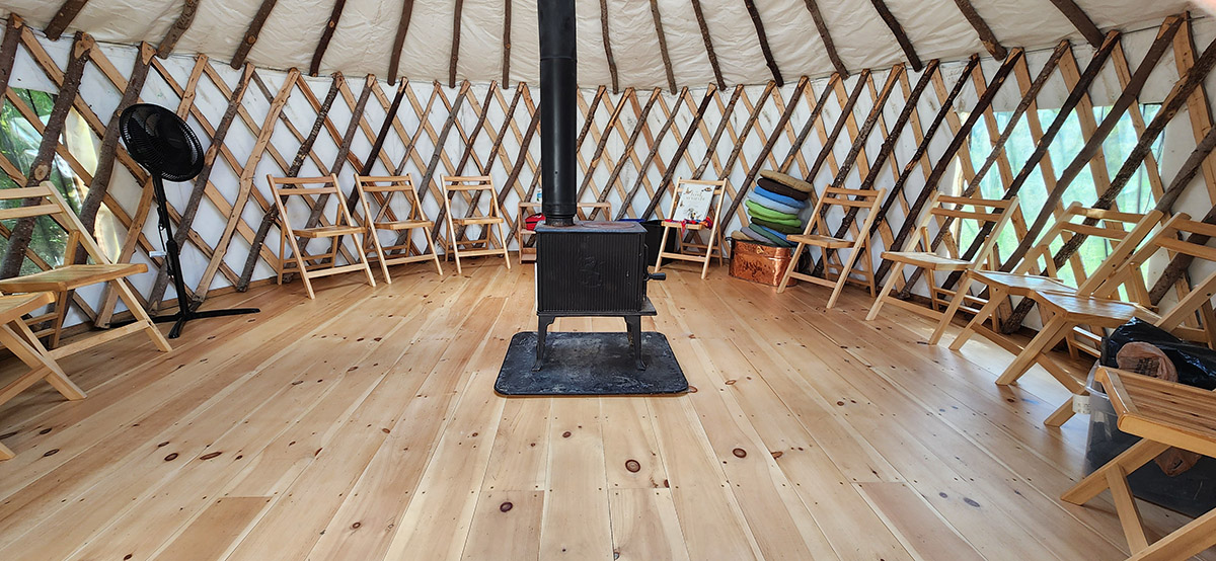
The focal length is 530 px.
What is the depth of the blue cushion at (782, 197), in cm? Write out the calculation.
Edge pixels: (753, 189), (805, 207)
Actual size ≈ 38.0 cm
Size in the image = √((805 − 753)² + (207 − 189)²) = 55 px
Depth = focal length × actual size / size in the image = 530 × 38.0 / 55 = 366.2 cm
